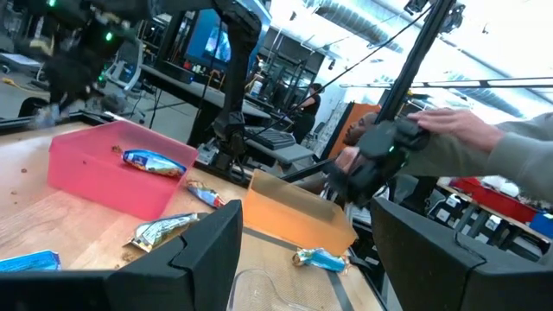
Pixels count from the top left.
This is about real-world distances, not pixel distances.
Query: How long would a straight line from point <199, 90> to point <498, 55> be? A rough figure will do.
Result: 434 centimeters.
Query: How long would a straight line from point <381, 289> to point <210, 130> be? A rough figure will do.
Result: 81 centimeters.
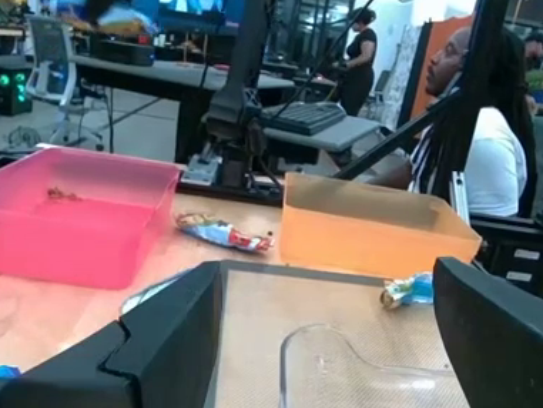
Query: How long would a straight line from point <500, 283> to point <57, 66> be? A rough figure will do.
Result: 387 centimeters.
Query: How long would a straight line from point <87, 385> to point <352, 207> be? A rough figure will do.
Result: 69 centimeters.
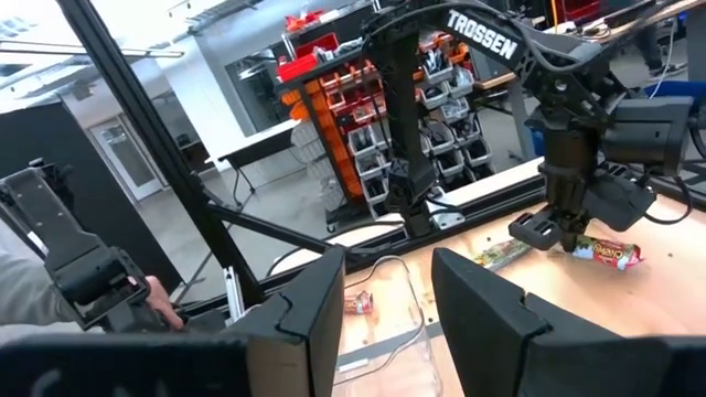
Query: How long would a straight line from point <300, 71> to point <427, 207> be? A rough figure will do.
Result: 202 centimeters.
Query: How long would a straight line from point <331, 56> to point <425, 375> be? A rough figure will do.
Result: 212 centimeters.
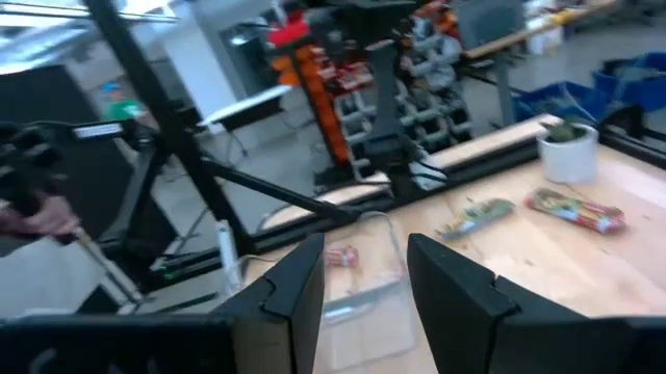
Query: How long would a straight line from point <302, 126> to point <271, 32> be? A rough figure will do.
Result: 72 centimeters.
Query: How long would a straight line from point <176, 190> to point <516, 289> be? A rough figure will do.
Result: 454 centimeters.
